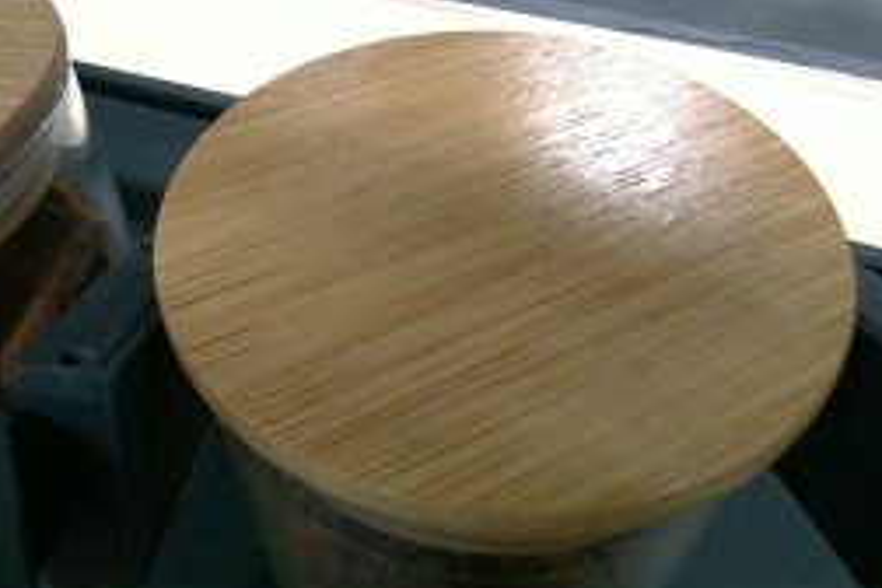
Determine the physical width of the wooden lid located at <509, 285>. Tell me briefly. 0.054 meters wide.
depth of the wooden lid located at <509, 285>
Tell me briefly. The camera is 0.059 meters from the wooden lid located at <509, 285>.
